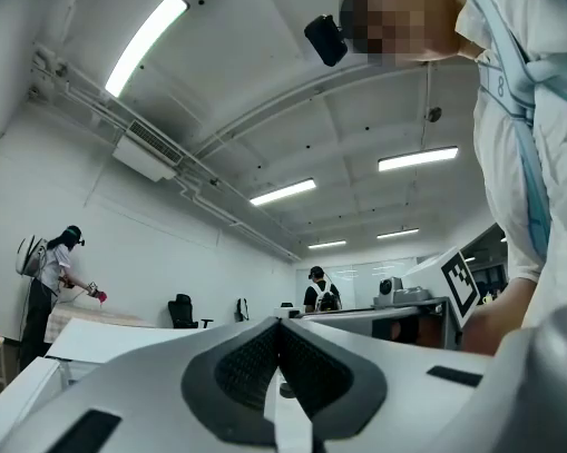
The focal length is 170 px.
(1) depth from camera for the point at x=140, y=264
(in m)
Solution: roughly 2.062 m
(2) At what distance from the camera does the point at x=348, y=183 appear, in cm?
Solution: roughly 366.0 cm
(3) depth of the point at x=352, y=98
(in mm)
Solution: roughly 1951 mm
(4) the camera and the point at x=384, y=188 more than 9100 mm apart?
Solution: no
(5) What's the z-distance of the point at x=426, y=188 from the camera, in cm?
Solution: roughly 357.7 cm
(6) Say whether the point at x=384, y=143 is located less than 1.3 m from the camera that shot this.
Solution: no
